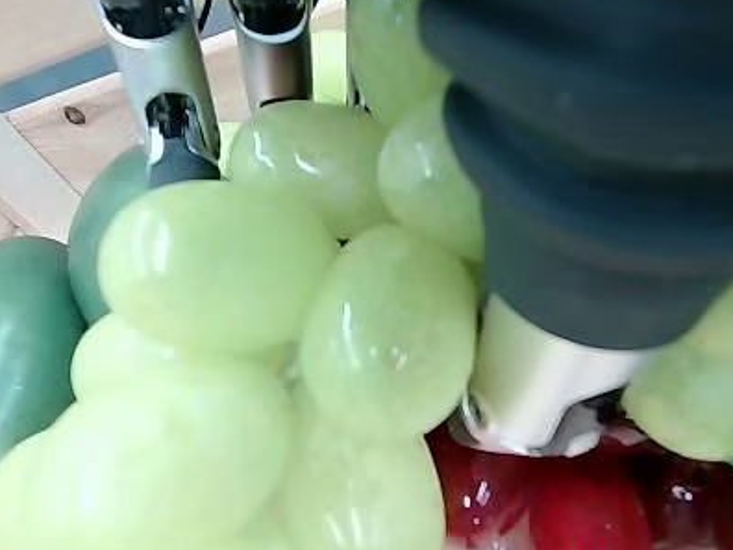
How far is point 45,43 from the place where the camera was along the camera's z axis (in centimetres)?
24.8

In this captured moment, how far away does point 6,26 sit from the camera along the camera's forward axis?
0.247m

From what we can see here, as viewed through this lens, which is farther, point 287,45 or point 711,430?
point 287,45

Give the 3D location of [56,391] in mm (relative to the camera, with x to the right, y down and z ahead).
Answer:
(-81, 31, 150)

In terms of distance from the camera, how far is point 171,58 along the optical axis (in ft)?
0.370

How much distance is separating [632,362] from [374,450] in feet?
0.141

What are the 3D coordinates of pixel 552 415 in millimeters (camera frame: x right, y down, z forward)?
(27, 20, 81)

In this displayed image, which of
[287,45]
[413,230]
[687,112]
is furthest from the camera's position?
[287,45]

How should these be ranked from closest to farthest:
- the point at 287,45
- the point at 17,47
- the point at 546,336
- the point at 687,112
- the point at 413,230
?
1. the point at 687,112
2. the point at 546,336
3. the point at 413,230
4. the point at 287,45
5. the point at 17,47

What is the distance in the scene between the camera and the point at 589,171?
0.053 meters

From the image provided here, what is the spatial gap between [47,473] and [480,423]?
6.7 centimetres

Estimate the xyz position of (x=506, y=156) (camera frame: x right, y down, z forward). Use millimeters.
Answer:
(14, -12, 59)

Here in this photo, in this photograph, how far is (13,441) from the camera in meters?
0.139

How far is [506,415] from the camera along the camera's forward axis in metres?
0.086

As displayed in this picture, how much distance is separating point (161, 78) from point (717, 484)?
125mm

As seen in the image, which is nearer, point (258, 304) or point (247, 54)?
point (258, 304)

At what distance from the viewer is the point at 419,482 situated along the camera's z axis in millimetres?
94

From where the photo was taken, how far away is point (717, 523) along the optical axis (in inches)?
3.87

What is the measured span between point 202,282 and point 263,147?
2.7cm

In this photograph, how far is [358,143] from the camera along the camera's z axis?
100 mm

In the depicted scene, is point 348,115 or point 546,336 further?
point 348,115

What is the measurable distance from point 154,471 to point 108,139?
223 mm

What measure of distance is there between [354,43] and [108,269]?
0.052m
